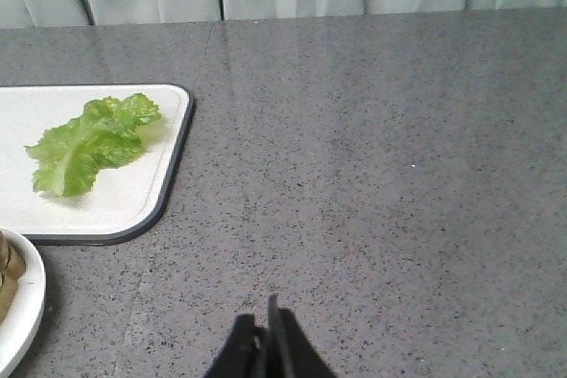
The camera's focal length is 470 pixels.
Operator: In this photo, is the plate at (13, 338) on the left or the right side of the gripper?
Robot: left
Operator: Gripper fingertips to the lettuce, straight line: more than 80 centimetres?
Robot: no
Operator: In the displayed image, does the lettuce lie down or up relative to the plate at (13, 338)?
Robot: up
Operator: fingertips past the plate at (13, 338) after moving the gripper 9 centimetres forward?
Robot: no
